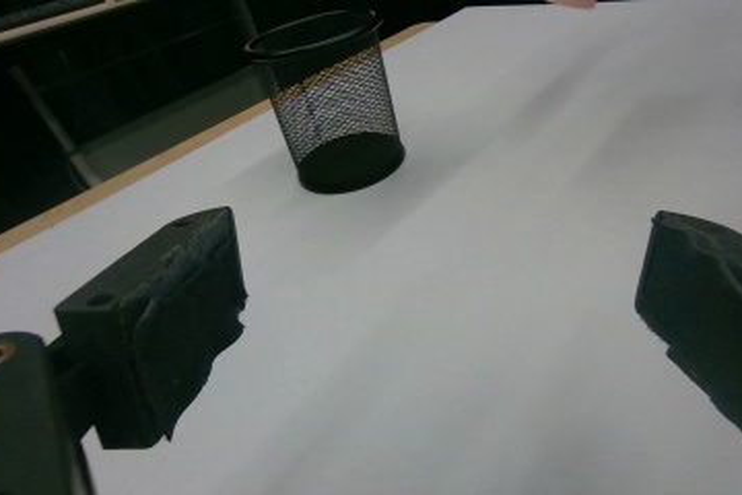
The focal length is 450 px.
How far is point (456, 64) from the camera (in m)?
0.482
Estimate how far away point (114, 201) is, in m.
0.381
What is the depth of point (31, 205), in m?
1.381
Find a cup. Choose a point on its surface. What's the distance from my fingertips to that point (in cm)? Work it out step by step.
Where the fingertips would meet: pixel (448, 255), depth ≈ 11.2 cm
Cup: pixel (316, 56), depth ≈ 25.8 cm
Forward = object depth − fingertip depth = 25.8 − 11.2 = 14.6 cm
Right of the fingertips ≈ -6.3 cm
Down from the fingertips ≈ -11.2 cm
Total distance = √(forward² + right² + down²) = √(14.6² + (-6.3)² + (-11.2)²) = 19.4 cm
